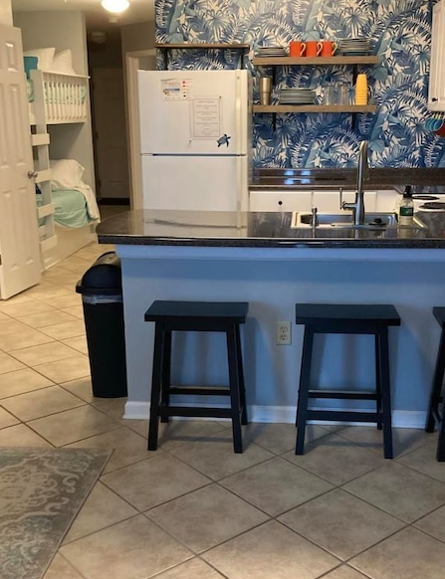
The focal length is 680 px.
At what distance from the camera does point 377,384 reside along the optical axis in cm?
294

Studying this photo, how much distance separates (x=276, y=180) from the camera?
528 cm

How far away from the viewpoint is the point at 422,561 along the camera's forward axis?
2.12 meters

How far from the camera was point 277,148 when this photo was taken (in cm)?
538

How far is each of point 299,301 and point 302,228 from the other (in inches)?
13.0

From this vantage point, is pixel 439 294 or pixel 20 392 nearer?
pixel 439 294

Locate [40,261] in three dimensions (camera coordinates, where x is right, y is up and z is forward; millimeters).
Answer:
(-1549, 241, 5905)

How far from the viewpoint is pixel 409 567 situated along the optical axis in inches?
82.4

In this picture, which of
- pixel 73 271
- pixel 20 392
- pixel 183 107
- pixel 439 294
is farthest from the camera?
pixel 73 271

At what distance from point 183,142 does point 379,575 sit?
11.2 ft

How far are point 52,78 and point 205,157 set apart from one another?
2.56 metres

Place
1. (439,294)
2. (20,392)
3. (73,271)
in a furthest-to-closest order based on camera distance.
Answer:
(73,271)
(20,392)
(439,294)

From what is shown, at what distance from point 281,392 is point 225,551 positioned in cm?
103

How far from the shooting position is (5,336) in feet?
14.7

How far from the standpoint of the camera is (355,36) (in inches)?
201

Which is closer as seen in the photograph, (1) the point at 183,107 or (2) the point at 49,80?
(1) the point at 183,107

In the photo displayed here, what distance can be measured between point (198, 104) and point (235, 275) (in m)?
2.08

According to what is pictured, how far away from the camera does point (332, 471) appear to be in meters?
2.70

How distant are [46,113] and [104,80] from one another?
153 inches

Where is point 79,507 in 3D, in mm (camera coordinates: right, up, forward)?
(-516, -788, 2482)

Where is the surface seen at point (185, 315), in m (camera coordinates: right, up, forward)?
(-0.15, -0.11, 2.80)

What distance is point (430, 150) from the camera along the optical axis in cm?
527

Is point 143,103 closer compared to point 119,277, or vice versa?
point 119,277
